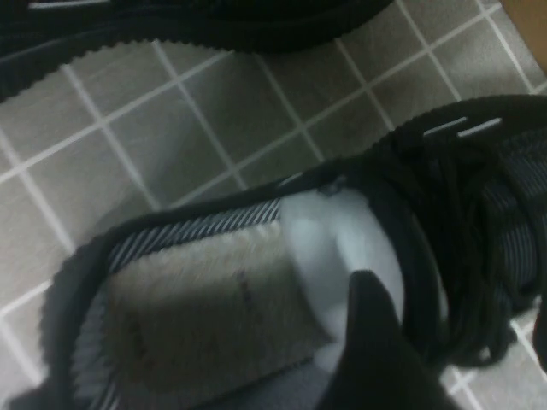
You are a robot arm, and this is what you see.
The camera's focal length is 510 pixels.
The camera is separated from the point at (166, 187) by 24.3 centimetres.
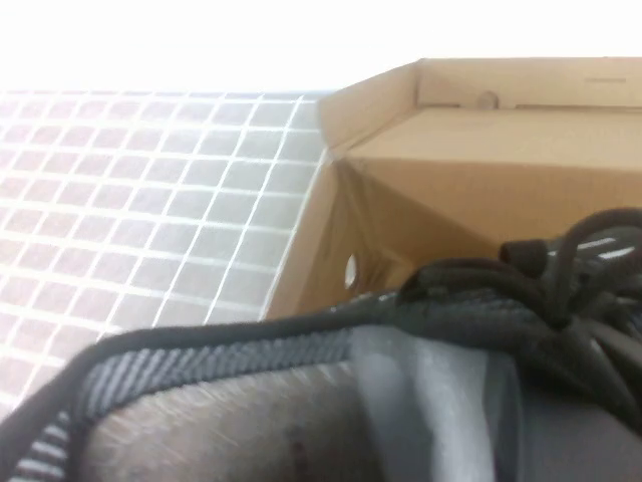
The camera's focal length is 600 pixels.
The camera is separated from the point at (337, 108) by 42.1 centimetres.
